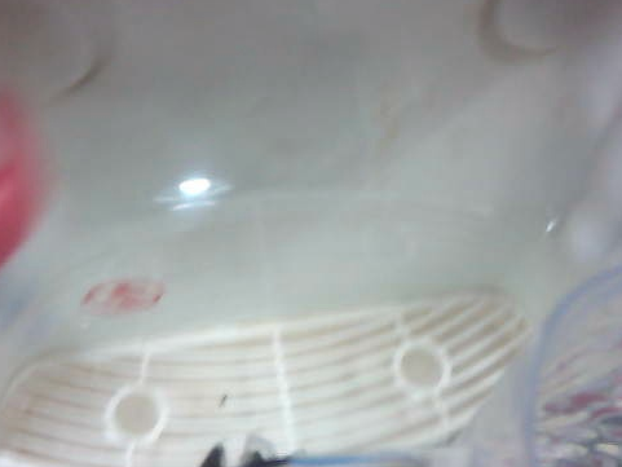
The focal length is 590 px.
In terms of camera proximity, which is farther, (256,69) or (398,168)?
(398,168)

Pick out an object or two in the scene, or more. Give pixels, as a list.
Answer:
- plastic mug [620,418]

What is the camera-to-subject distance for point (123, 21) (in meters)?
0.098

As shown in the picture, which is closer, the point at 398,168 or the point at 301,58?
the point at 301,58

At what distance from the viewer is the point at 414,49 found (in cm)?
11.8

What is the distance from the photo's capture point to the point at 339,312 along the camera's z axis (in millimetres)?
258

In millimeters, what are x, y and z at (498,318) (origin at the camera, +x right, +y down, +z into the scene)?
(82, 38, 263)

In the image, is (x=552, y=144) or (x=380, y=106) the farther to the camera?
(x=552, y=144)

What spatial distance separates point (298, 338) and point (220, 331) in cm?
3.3

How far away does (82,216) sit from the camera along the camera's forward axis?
149mm

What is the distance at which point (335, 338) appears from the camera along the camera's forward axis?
25.5 cm

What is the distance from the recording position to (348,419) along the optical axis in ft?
0.794

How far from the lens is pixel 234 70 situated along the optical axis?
0.372ft

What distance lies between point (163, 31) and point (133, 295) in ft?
0.396

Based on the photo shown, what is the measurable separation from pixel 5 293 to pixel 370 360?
0.145 m

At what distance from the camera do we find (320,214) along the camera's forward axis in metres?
0.174

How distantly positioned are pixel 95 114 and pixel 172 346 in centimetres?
14.8

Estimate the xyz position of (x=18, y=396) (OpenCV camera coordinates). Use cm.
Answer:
(-11.7, 6.5, 23.2)
